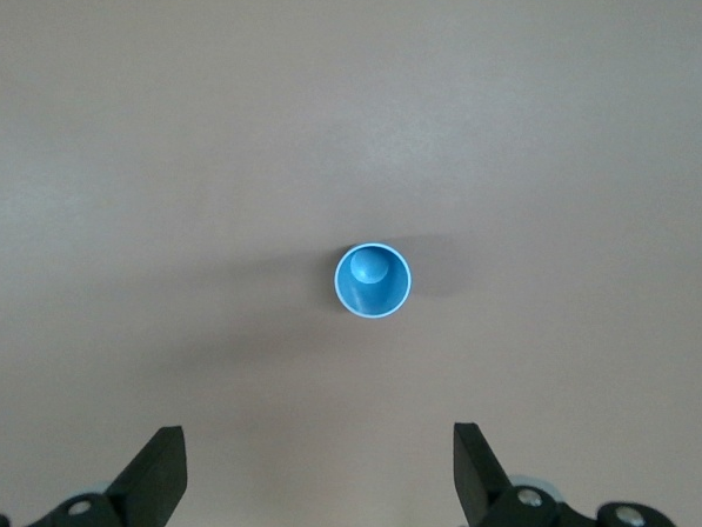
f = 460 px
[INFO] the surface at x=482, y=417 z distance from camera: 60.3 cm
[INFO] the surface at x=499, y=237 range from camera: 56.8 cm
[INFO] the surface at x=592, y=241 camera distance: 56.6 cm
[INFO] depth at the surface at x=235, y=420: 60.9 cm
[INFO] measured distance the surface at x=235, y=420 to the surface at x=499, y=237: 42.1 cm
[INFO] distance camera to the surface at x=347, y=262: 56.8 cm
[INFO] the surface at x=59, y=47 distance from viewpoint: 54.2 cm
